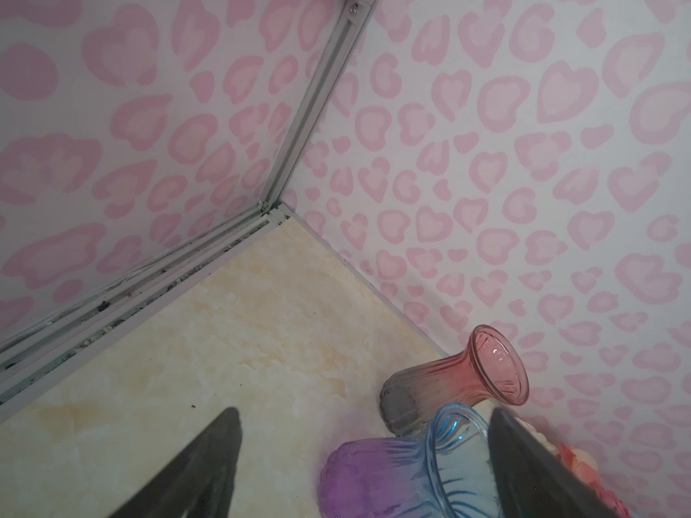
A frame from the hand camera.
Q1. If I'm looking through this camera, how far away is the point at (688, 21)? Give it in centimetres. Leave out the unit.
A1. 31.5

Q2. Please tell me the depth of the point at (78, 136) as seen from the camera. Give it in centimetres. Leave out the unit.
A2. 26.4

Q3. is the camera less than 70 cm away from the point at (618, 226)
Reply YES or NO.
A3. YES

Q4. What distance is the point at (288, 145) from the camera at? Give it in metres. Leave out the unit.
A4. 0.567

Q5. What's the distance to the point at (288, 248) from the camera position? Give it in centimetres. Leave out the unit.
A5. 58.5

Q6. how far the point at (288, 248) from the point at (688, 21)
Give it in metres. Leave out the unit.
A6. 0.625

